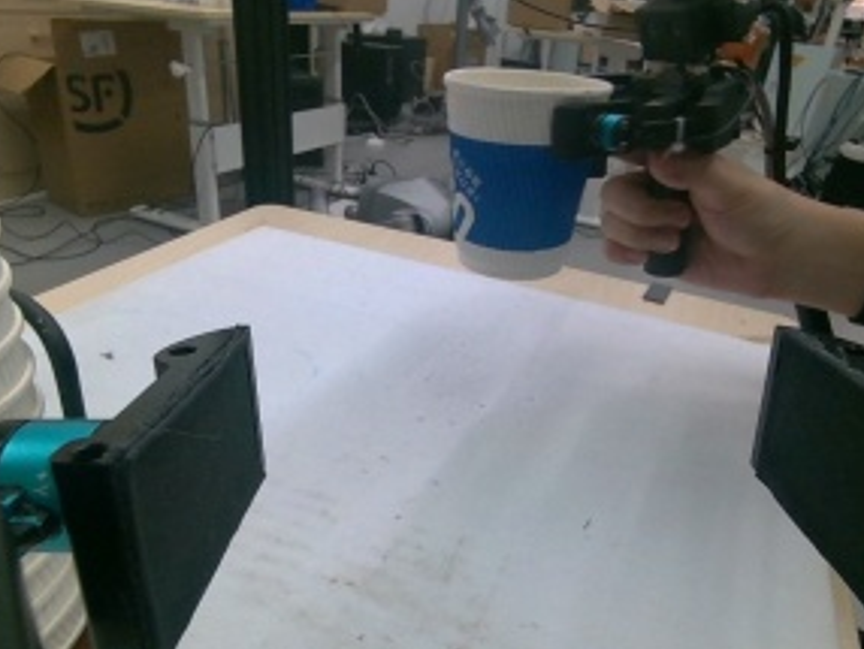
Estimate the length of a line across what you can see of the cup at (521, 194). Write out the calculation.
Actual span ≈ 10.5 cm
Edges: (516, 279), (529, 71)
Span in the image = √((529 - 516)² + (279 - 71)²) = 208 px
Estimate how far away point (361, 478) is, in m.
0.340
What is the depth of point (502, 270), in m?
0.329
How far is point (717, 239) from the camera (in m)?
0.361
